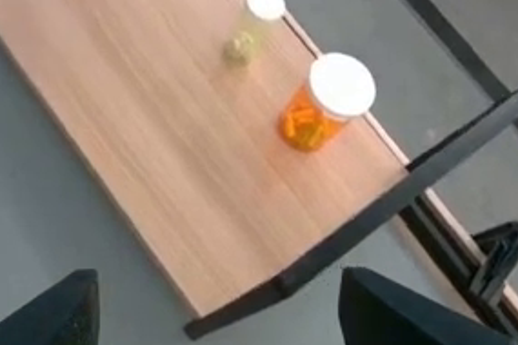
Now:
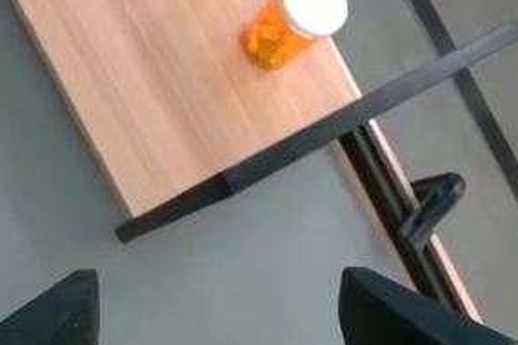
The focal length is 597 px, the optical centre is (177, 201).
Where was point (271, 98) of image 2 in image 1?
[319, 181]
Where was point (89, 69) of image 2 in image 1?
[140, 182]
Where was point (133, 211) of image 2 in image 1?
[200, 312]
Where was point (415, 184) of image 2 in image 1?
[478, 238]
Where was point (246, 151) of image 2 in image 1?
[306, 242]
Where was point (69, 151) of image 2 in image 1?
[132, 260]
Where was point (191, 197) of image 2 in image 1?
[254, 299]
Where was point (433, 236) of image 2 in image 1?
[506, 289]
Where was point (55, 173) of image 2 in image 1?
[121, 283]
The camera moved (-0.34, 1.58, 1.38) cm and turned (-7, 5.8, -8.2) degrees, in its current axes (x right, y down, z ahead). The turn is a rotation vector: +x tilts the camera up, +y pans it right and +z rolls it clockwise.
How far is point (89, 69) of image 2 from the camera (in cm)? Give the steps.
In image 1: (140, 182)
Lens distortion: small
Without the rotation = (140, 182) rotated by (7, -5.8, 8.2) degrees = (87, 98)
Parallax in y = 98 - 69 = 29 px
Pixels from centre = 98 - 201 = -103 px
Depth = (focal length * move down - pixels from centre * move ahead) / parallax = (597 * 1.58 - (-103) * 1.38) / 29 = (943.26 - (-142.14)) / 29 = 1085.4 / 29 = 37.4 cm
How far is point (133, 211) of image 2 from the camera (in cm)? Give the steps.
In image 1: (200, 312)
Lens distortion: small
Without the rotation = (200, 312) rotated by (7, -5.8, 8.2) degrees = (129, 236)
Parallax in y = 236 - 211 = 25 px
Pixels from centre = 236 - 201 = 35 px
Depth = (focal length * move down - pixels from centre * move ahead) / parallax = (597 * 1.58 - 35 * 1.38) / 25 = (943.26 - 48.3) / 25 = 894.96 / 25 = 35.8 cm
